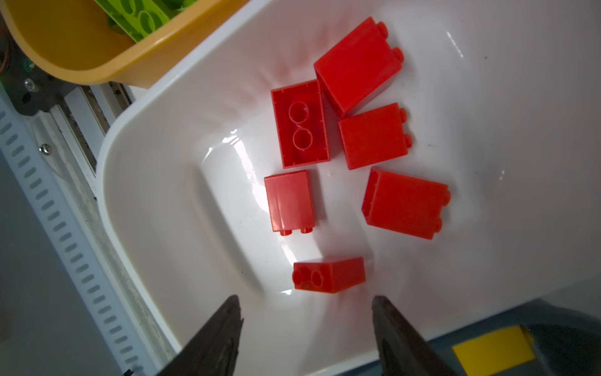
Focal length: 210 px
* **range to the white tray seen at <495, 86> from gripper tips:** 17.4 cm
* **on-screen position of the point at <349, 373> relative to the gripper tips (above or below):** below
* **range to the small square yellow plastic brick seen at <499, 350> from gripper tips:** 16.5 cm
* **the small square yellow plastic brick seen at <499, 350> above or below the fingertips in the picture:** below
